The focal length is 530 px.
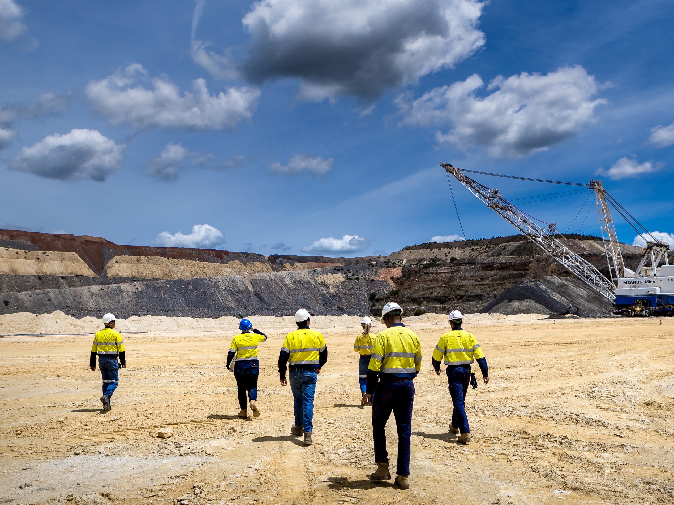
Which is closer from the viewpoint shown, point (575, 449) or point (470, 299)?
point (575, 449)

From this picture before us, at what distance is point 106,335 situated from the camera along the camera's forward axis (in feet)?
33.2

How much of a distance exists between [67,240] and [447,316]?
186 feet

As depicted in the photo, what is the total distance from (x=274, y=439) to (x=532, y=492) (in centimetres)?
390

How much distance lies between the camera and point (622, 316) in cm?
4364

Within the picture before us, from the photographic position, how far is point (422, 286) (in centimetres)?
7052

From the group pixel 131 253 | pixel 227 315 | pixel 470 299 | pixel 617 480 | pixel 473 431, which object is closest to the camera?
pixel 617 480

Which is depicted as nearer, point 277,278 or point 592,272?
point 592,272

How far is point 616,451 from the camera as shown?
6421 mm

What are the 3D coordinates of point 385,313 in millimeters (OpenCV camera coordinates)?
(560, 701, 5998)

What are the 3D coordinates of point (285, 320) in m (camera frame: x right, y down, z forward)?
(-4.42, 6.04, 47.98)

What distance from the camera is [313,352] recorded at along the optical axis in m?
7.24

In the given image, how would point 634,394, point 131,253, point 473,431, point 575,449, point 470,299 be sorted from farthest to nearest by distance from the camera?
point 131,253, point 470,299, point 634,394, point 473,431, point 575,449

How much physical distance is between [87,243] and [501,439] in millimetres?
82344

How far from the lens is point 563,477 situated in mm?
5546

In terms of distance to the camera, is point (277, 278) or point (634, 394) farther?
point (277, 278)

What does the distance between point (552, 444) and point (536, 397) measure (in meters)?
3.65

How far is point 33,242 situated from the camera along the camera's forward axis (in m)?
76.1

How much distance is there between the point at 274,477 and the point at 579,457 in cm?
370

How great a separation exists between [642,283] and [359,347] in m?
43.0

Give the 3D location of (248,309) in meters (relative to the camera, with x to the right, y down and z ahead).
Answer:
(-9.79, 6.50, 61.72)

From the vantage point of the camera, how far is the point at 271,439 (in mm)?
7763

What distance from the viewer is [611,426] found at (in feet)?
25.2
